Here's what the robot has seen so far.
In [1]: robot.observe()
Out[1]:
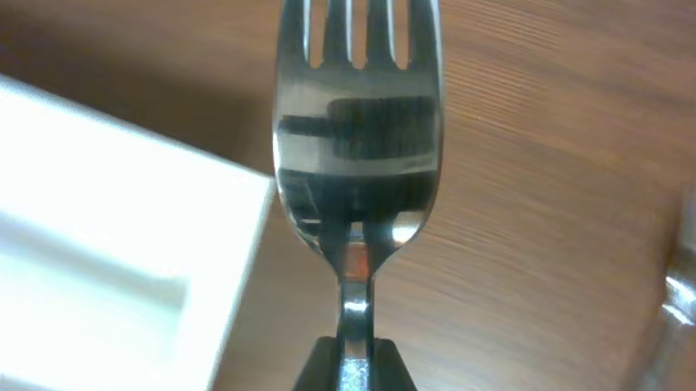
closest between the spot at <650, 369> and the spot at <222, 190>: the spot at <222, 190>
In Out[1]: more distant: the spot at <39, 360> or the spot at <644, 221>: the spot at <39, 360>
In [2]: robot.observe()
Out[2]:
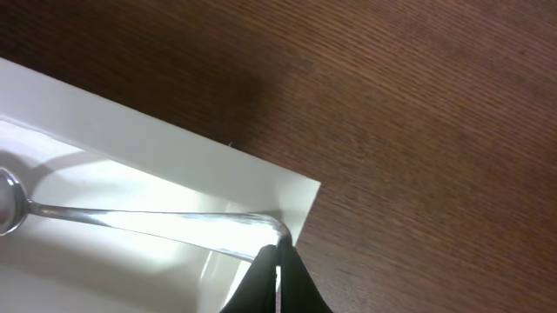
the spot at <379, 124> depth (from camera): 16.0 centimetres
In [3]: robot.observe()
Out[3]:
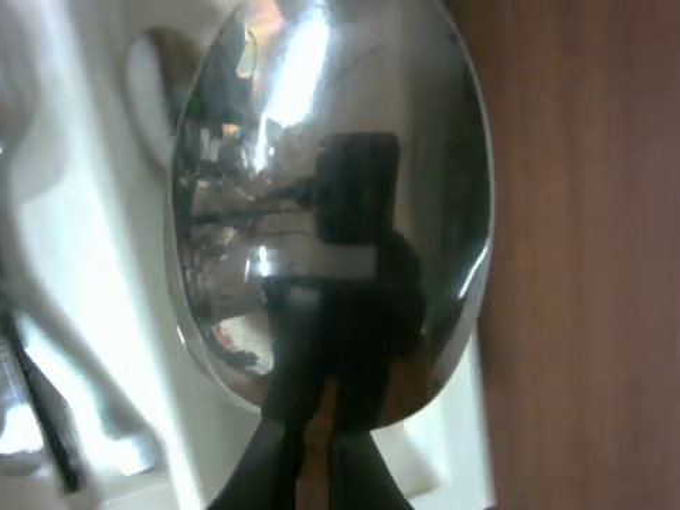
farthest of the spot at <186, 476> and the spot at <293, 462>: the spot at <186, 476>
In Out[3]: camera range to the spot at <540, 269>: 25.4 centimetres
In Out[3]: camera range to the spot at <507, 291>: 24.9 centimetres
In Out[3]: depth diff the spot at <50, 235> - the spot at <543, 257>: -7.8 centimetres
